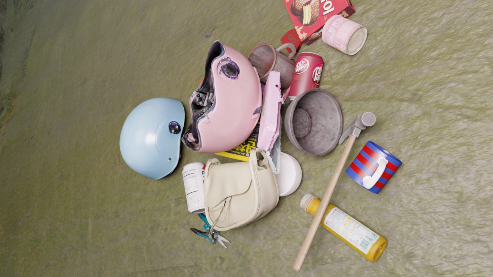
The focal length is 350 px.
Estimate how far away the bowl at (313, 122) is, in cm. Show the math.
Edge pixels: (313, 88), (313, 156)
Physical size: about 14.9 cm
Size in the image = 156 - 88 = 68 px
Distance from the camera = focal length * physical size / size in the image = 350 * 14.9 / 68 = 76.7 cm
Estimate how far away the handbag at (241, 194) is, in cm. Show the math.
Edge pixels: (251, 150), (251, 222)
Physical size: about 17.0 cm
Size in the image = 222 - 150 = 72 px
Distance from the camera = focal length * physical size / size in the image = 350 * 17.0 / 72 = 82.6 cm
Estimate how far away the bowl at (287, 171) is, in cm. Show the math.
Edge pixels: (289, 154), (280, 196)
Physical size: about 10.1 cm
Size in the image = sqrt((289 - 280)^2 + (196 - 154)^2) = 43 px
Distance from the camera = focal length * physical size / size in the image = 350 * 10.1 / 43 = 82.2 cm
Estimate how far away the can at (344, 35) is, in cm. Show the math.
Edge pixels: (324, 25), (364, 43)
Physical size: about 9.7 cm
Size in the image = sqrt((364 - 324)^2 + (43 - 25)^2) = 44 px
Distance from the camera = focal length * physical size / size in the image = 350 * 9.7 / 44 = 77.2 cm
